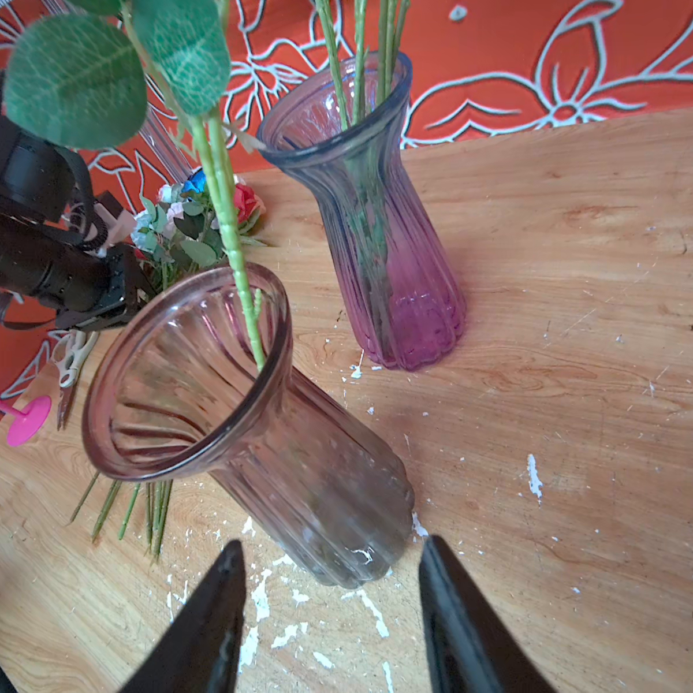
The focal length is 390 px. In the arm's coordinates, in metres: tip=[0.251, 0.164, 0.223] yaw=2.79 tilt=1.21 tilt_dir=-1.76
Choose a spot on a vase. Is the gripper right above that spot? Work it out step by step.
Vase: pixel (403, 299)
Where the gripper would land: (471, 644)
Error right in the picture ≈ 0.003 m
Error up in the picture ≈ 0.204 m
Picture right, in the arm's axes = (cos(yaw), sin(yaw)) = (cos(2.79), sin(2.79)) = (-0.939, 0.344)
Picture up, in the arm's axes = (-sin(yaw), cos(yaw)) = (-0.344, -0.939)
Move = error right × picture right + error up × picture up = 0.003 × (-0.939, 0.344) + 0.204 × (-0.344, -0.939) = (-0.073, -0.191) m
Target = tip + move = (0.251, 0.164) + (-0.073, -0.191) = (0.178, -0.027) m
Distance to move = √((-0.073)² + (-0.191)²) = 0.204 m
Lined up (within 0.02 m)? 0.204 ≥ 0.02, so no
